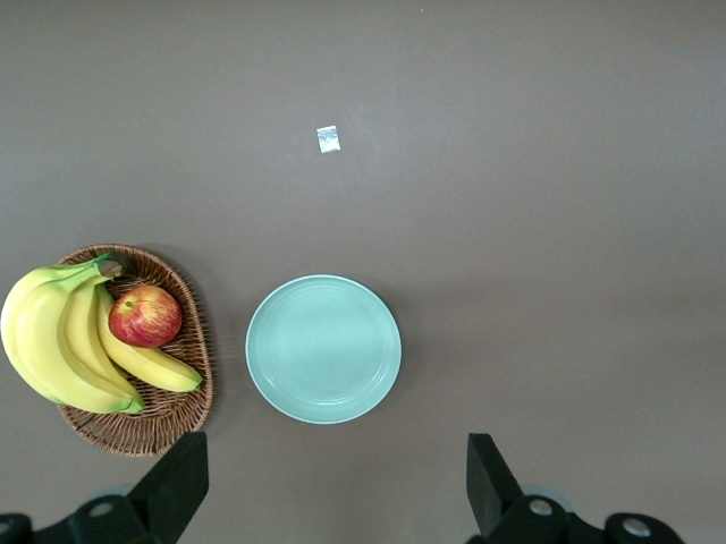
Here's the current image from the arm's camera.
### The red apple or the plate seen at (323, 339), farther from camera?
the plate

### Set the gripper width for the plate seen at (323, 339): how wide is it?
19.7cm

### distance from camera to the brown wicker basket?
58.6cm

